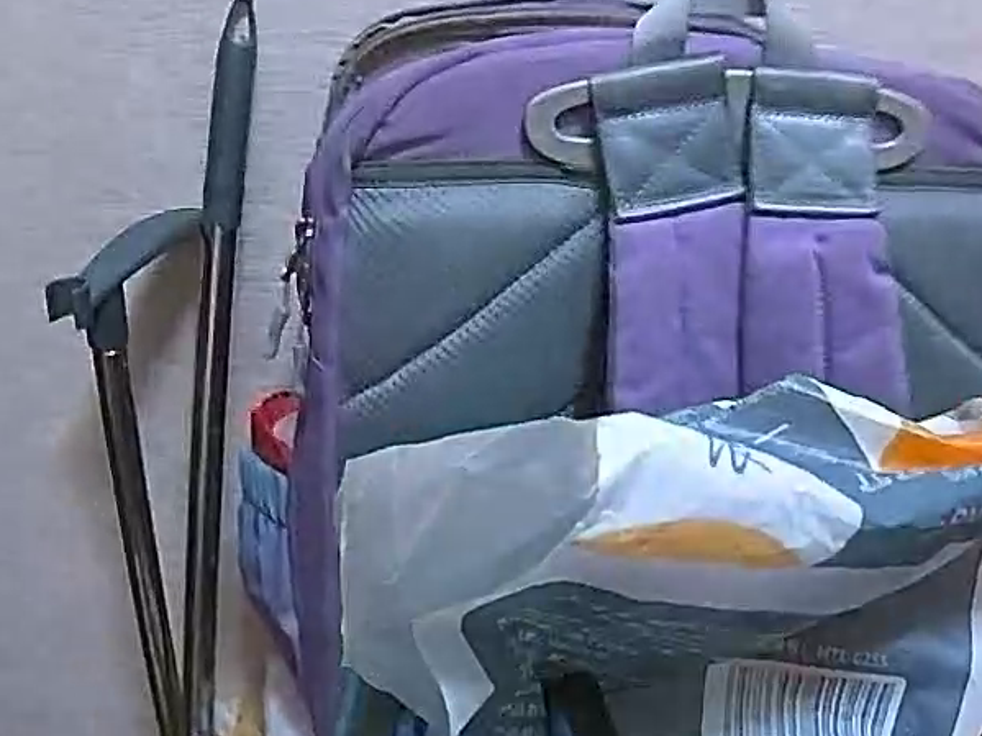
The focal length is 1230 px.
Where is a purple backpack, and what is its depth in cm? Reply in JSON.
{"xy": [563, 204], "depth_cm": 45.1}
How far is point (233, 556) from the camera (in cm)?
67.8
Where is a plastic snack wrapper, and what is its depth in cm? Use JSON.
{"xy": [827, 654], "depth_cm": 15.4}
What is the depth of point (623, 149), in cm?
43.7
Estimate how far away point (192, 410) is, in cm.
67.0
